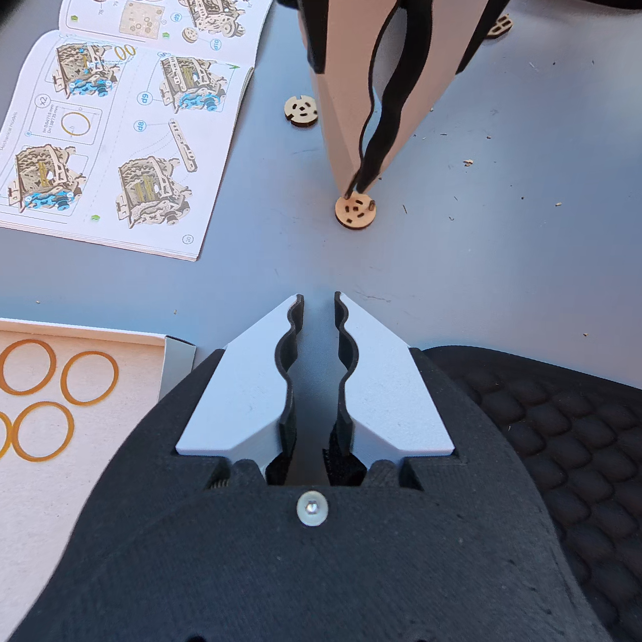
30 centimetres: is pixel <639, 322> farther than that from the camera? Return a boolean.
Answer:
False
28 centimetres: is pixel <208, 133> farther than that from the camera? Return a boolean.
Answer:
False
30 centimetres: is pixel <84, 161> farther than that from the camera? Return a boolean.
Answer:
False
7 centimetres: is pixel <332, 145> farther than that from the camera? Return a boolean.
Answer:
True
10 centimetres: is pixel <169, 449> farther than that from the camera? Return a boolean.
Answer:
False
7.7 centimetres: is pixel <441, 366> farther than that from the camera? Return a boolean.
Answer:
True
